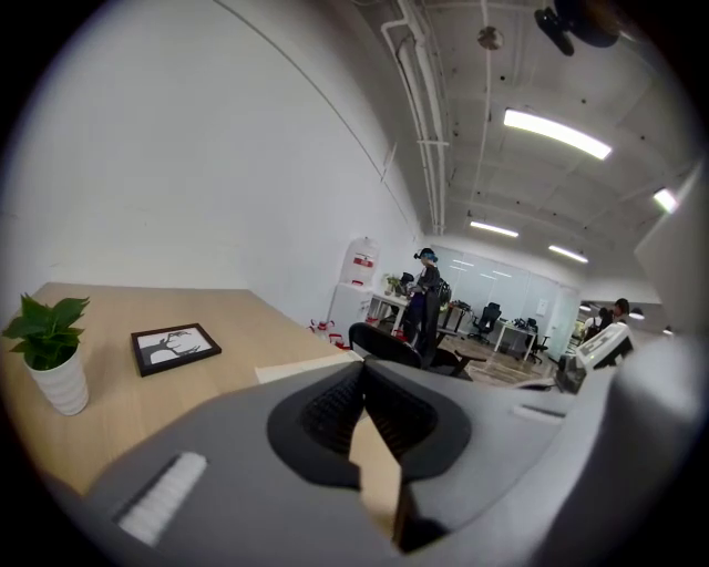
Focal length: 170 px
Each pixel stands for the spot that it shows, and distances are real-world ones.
the point at [293, 342]–the point at [247, 191] distance - 74.8 cm
the point at [455, 268]–the point at [495, 379] distance - 311.7 cm
the point at [473, 228]–the point at [429, 321] distance - 441.2 cm
the point at [495, 379] depth - 187.7 cm
the point at [247, 191] distance from lens - 67.6 cm
sensor-to-point at [429, 321] distance - 111.7 cm
range to the point at [455, 268] - 428.8 cm
the point at [473, 228] depth (from camera) - 404.5 cm
